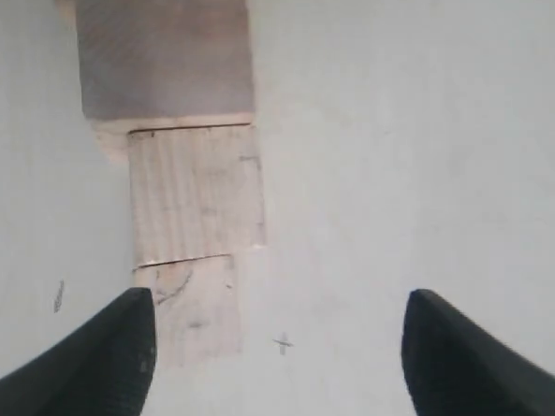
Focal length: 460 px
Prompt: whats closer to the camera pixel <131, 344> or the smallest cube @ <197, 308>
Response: pixel <131, 344>

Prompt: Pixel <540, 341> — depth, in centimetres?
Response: approx. 25.2 cm

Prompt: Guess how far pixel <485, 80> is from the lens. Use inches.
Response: approx. 9.9 in

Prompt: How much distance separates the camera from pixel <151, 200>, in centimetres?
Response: approx. 16.1 cm

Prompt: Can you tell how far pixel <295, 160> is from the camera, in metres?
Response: approx. 0.230 m

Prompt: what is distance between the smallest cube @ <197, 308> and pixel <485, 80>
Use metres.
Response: approx. 0.194 m

